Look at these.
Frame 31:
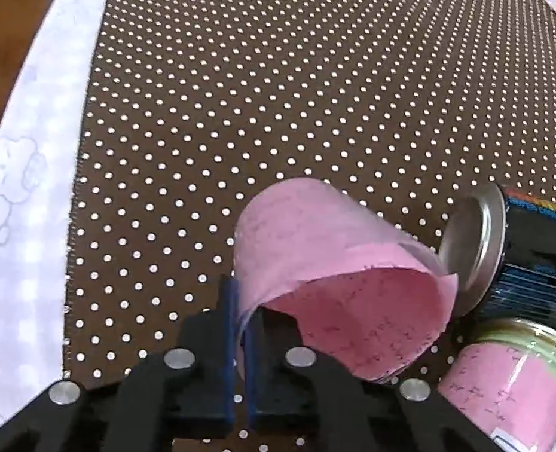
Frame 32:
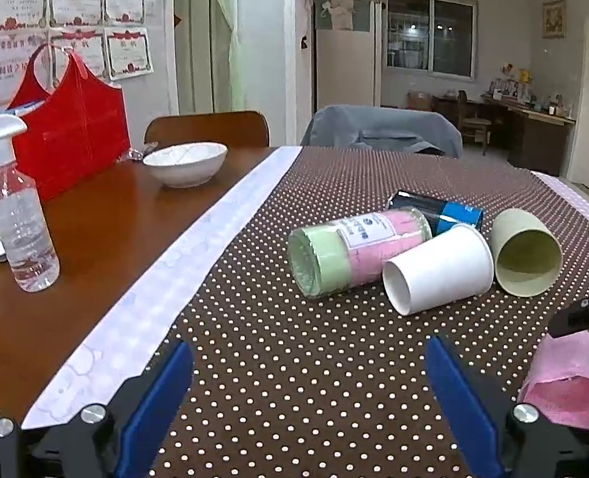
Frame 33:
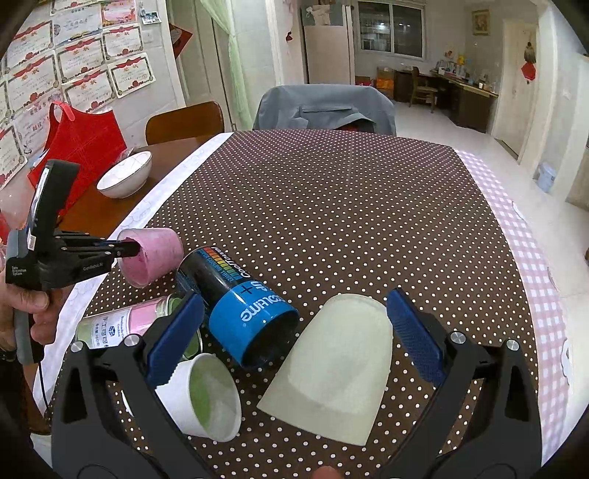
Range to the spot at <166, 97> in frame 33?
About 1.03 m.

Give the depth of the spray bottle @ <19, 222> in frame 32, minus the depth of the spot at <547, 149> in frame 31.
0.09 m.

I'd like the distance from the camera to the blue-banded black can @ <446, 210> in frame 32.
About 0.36 m.

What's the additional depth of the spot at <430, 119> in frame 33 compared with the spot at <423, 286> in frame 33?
About 2.53 m.

